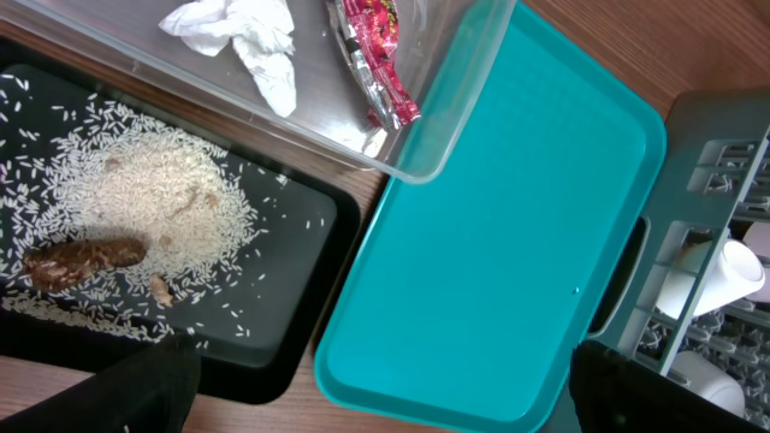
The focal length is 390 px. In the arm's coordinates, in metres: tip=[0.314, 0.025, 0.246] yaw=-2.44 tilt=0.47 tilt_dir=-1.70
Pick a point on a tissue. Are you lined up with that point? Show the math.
Tissue: pixel (253, 23)
Where the gripper would land: (280, 216)
Gap right in the picture ≈ -0.019 m
Gap up in the picture ≈ 0.136 m
Picture right, in the arm's axes = (cos(yaw), sin(yaw)) = (cos(-2.44), sin(-2.44)) = (-0.764, -0.645)
Picture up, in the arm's axes = (-sin(yaw), cos(yaw)) = (0.645, -0.764)
Move = gap right × picture right + gap up × picture up = -0.019 × (-0.764, -0.645) + 0.136 × (0.645, -0.764) = (0.102, -0.092) m
New position = tip + move = (0.314, 0.025) + (0.102, -0.092) = (0.416, -0.067) m
Distance to move = √(0.102² + (-0.092)²) = 0.137 m
Lined up (within 0.02 m)? 0.137 ≥ 0.02, so no
